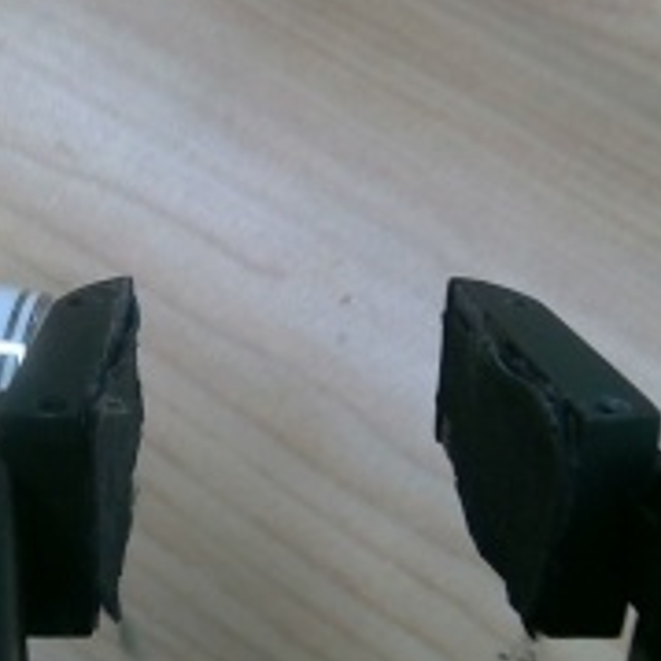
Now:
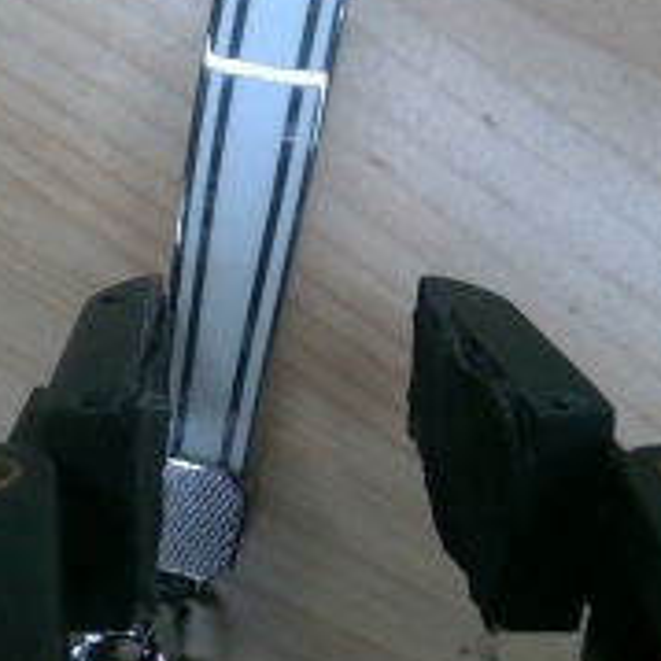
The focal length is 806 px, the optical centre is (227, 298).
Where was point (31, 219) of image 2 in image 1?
out of view
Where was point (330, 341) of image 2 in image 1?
hidden
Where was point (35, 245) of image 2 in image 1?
out of view
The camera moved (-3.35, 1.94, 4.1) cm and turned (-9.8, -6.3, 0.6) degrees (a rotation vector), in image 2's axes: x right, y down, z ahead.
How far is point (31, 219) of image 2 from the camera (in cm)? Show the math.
Same point in image 1: out of view, so can't triangulate
Depth ≈ 12.6 cm
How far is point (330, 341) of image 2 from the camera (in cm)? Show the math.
Same point in image 1: hidden, so can't triangulate
Depth ≈ 12.4 cm
